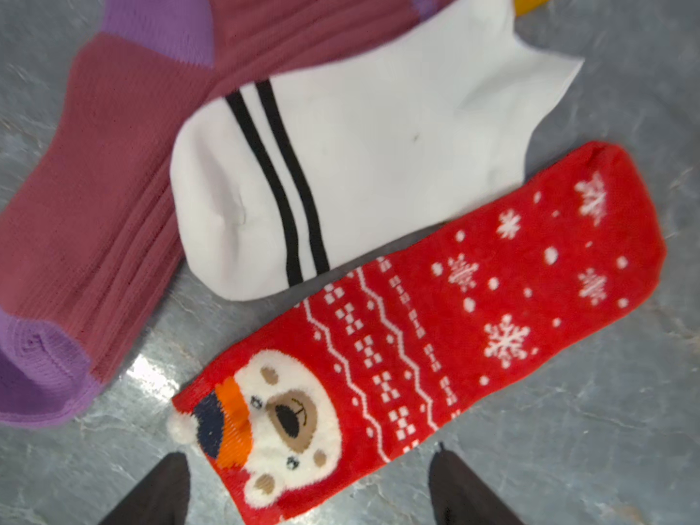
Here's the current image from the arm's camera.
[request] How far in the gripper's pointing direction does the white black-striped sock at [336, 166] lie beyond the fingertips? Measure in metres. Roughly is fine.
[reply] 0.09 metres forward.
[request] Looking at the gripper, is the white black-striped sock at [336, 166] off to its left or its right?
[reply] Going by the photo, right.
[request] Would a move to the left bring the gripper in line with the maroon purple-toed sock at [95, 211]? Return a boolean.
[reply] true
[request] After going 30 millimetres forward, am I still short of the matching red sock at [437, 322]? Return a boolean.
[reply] true
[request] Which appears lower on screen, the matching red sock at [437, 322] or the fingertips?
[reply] The fingertips are lower in the picture.
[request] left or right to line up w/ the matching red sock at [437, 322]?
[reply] Right, that's it.
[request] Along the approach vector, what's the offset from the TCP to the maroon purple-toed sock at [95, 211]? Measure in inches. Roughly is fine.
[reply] Roughly 3 inches ahead of the tips.
